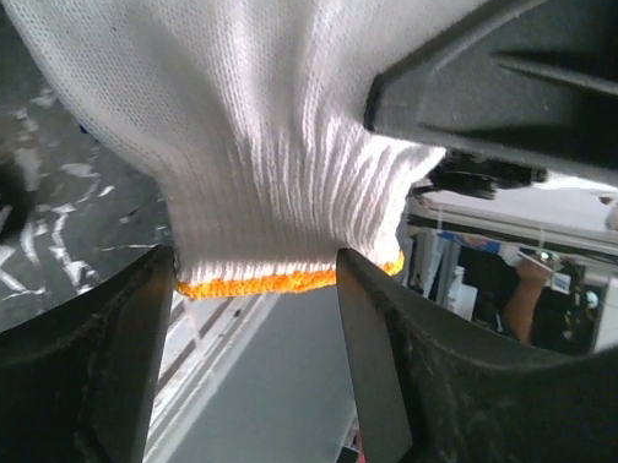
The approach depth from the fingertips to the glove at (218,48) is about 1.7 cm.
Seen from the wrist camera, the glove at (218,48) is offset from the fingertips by 0.8 cm to the left.
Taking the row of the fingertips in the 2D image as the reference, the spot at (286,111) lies above it.
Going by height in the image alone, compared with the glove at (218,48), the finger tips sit lower.
